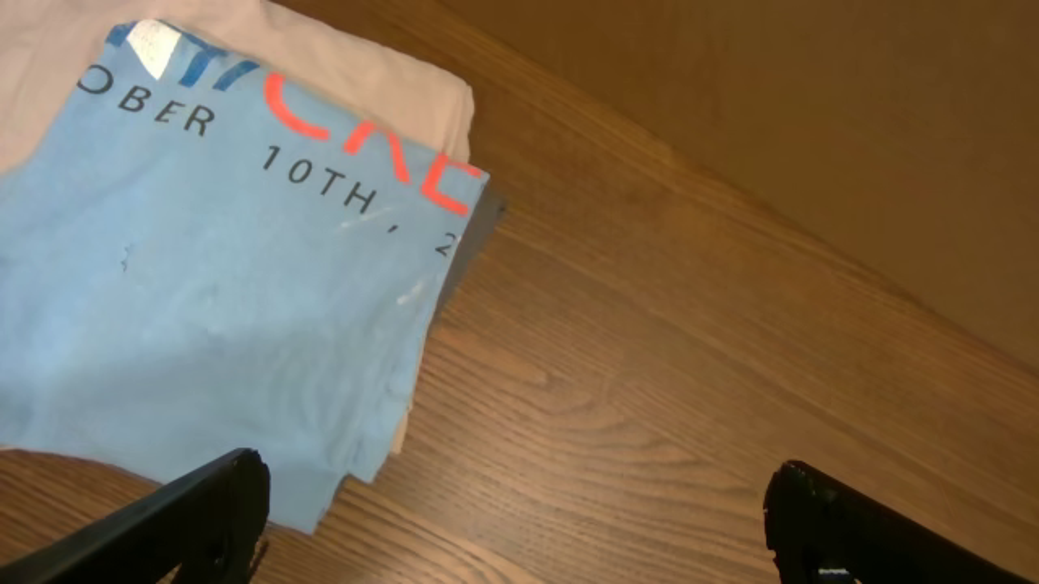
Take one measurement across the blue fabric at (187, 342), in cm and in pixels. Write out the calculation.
Real span ~ 20.0 cm
Edges: (144, 476), (265, 101)
Apparent span = sqrt((265 - 144)**2 + (476 - 101)**2) = 394 px
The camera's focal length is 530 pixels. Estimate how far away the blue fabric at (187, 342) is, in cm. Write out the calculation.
Depth = focal length * real span / apparent span = 530 * 20.0 / 394 = 26.9 cm
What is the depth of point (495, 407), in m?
0.364
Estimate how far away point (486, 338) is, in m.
0.379
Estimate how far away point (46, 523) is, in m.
0.274
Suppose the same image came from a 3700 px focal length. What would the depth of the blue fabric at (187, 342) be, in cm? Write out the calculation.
Depth = focal length * real span / apparent span = 3700 * 20.0 / 394 = 187.8 cm
